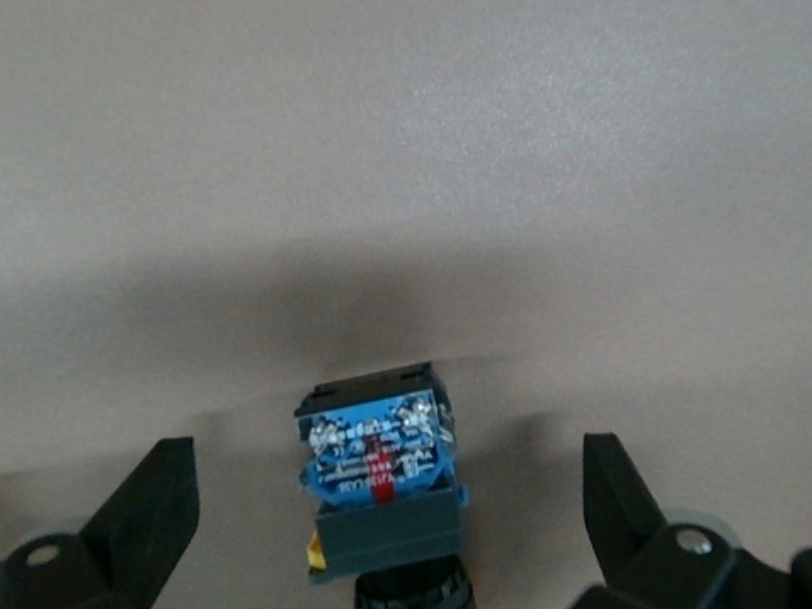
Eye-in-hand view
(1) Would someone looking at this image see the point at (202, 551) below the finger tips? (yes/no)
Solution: yes
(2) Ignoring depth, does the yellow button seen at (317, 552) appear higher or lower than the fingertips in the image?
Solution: lower
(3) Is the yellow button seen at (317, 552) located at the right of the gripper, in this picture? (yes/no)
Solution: no
